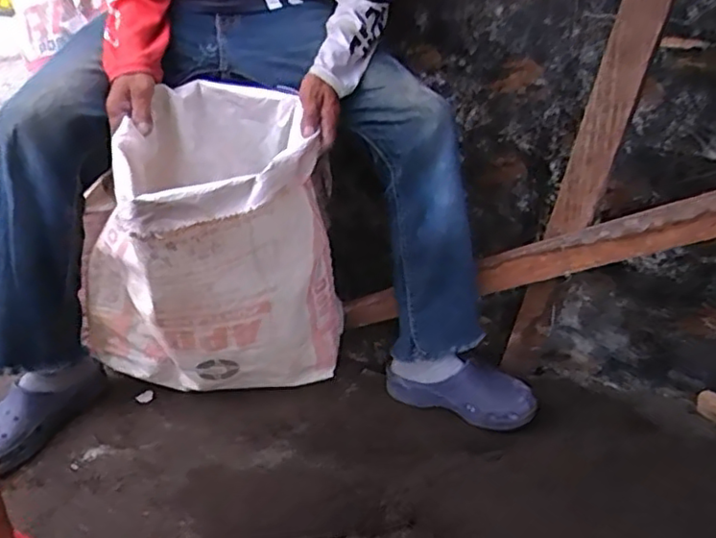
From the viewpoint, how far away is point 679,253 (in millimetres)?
1011

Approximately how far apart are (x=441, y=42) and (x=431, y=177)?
0.34m

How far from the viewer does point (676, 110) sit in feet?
3.08

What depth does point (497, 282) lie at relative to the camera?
42.00 inches

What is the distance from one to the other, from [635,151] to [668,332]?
1.032ft

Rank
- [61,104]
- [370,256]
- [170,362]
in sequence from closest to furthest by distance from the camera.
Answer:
[61,104], [170,362], [370,256]

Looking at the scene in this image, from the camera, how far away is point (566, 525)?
0.65m

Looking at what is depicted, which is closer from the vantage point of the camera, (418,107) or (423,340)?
(418,107)

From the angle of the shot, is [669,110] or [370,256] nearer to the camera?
[669,110]

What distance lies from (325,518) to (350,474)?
0.239 ft

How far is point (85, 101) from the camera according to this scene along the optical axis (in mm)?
887

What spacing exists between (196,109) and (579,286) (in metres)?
0.72

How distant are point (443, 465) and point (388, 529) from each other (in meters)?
0.10

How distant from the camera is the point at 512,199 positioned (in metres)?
1.18

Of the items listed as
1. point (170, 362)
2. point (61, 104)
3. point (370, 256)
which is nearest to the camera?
point (61, 104)

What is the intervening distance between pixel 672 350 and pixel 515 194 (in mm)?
373

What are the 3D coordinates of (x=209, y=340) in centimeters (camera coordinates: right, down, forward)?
(-21.1, 10.2, 92.6)

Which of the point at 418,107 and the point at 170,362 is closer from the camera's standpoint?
the point at 418,107

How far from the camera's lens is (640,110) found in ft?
3.15

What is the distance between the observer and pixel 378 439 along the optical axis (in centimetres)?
93.6

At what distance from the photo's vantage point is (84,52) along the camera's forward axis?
906mm

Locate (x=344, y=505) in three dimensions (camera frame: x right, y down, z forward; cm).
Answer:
(-1.8, 30.1, 83.1)

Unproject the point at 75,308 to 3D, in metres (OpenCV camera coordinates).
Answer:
(-0.426, 0.060, 0.983)
